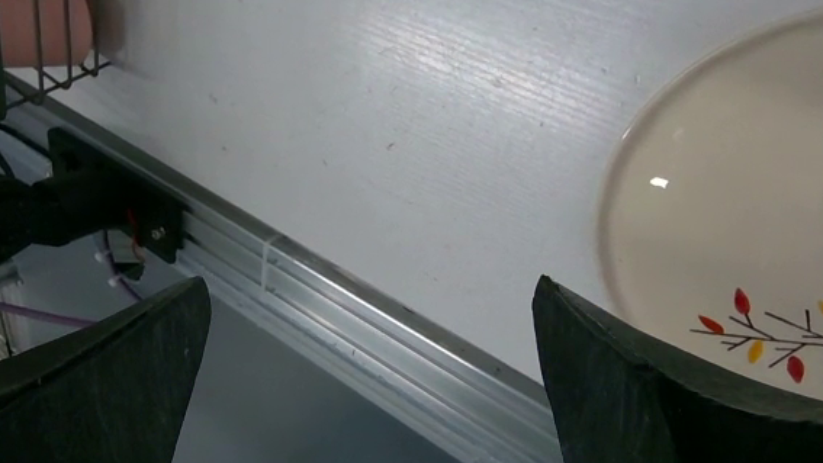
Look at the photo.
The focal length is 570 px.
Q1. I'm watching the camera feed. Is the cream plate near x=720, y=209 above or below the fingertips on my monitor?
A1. above

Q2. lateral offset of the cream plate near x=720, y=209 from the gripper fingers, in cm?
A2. right 16.0 centimetres

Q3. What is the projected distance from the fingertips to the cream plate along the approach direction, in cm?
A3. 9.4 centimetres

